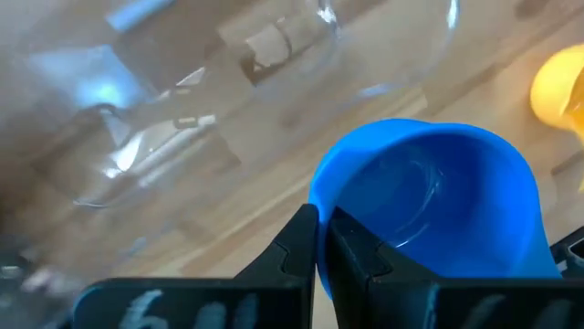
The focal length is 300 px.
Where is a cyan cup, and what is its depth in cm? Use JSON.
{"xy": [431, 181], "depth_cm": 12.6}
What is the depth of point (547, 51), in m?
0.25
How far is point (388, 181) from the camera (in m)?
0.12
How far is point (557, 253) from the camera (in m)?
0.32
